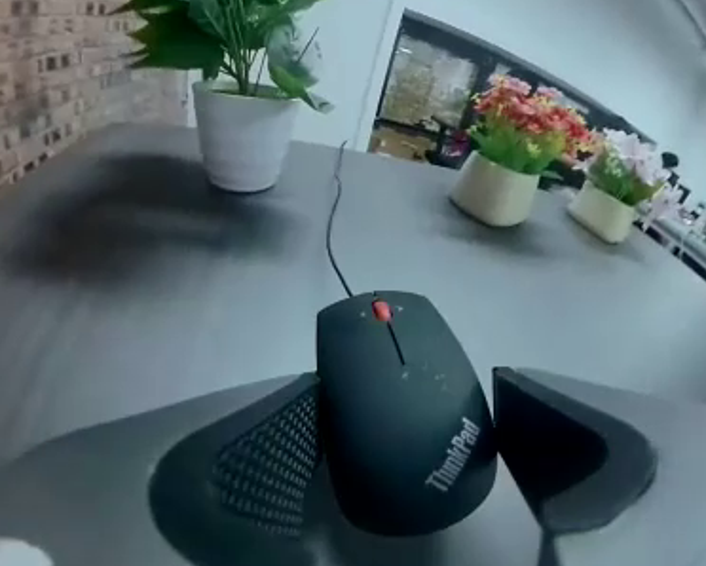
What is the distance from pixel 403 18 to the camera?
157.8 cm

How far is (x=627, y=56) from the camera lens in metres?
1.550

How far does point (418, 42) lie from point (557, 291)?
8.098ft

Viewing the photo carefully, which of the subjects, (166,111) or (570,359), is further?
(166,111)

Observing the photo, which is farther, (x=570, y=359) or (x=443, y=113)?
(x=443, y=113)

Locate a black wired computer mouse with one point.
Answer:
(405, 413)

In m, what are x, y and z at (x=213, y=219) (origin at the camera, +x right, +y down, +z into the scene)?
(-0.130, -0.055, 0.253)

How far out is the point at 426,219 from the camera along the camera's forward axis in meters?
0.331

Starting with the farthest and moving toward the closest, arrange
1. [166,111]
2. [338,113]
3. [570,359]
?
[338,113]
[166,111]
[570,359]

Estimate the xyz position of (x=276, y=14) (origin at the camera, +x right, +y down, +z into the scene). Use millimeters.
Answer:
(-83, -244, 200)

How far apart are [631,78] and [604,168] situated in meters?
3.448

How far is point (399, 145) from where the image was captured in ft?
7.689

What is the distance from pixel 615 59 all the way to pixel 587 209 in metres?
3.212

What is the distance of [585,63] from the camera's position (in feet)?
5.541

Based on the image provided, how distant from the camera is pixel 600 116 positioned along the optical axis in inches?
83.96

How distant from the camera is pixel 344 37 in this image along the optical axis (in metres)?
1.560

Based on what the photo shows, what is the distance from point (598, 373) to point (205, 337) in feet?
0.945

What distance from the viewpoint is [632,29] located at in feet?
4.379
